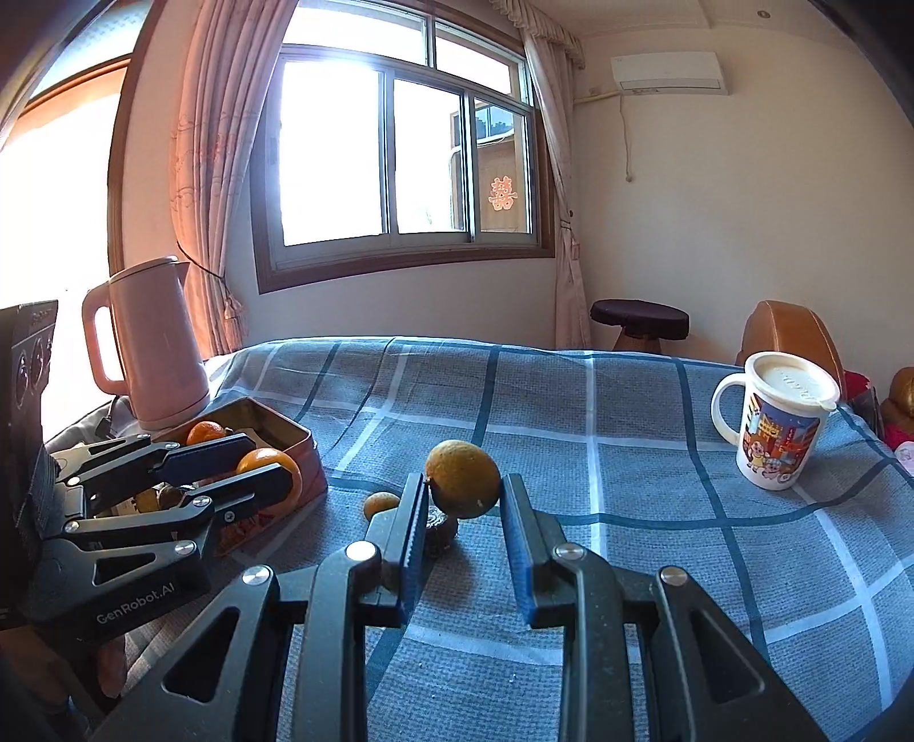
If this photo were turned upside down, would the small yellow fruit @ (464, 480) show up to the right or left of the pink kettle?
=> left
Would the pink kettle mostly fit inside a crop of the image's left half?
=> yes
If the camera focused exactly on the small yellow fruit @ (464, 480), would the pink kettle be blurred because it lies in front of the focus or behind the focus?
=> behind the focus
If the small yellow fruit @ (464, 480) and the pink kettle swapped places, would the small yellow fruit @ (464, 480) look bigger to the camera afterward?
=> no
